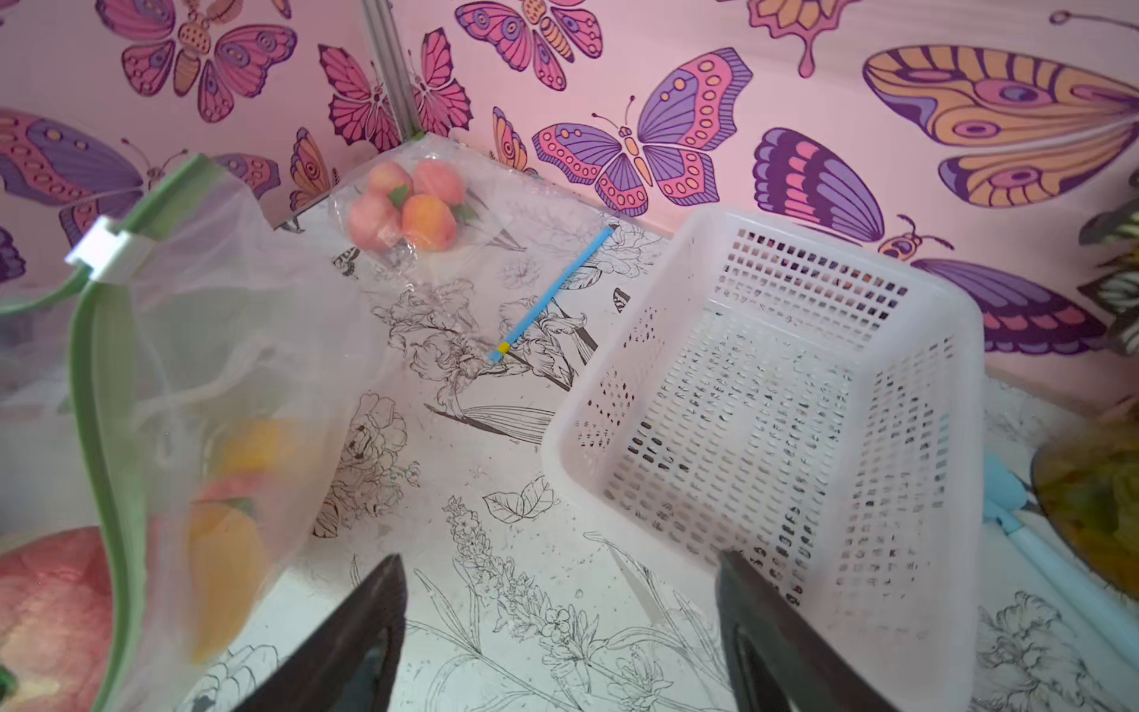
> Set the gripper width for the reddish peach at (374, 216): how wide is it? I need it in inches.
Around 2.5 inches, I'd say.
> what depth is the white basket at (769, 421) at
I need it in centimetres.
About 40.5 centimetres from the camera.
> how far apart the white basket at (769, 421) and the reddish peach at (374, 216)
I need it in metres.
Around 0.520 metres, point to point.
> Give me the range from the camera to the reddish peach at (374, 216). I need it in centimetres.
51.9 centimetres, roughly.
